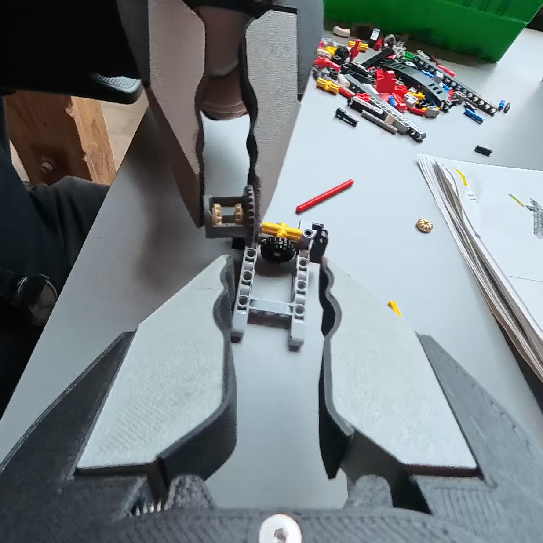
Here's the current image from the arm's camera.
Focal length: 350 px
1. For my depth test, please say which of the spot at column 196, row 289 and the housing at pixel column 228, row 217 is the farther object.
The housing at pixel column 228, row 217
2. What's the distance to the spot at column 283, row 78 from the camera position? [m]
About 0.175 m
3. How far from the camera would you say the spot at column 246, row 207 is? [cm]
About 16.3 cm
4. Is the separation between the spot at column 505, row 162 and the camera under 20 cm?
No
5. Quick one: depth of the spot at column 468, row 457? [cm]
About 6.2 cm
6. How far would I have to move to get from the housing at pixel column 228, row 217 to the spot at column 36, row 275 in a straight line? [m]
About 0.137 m
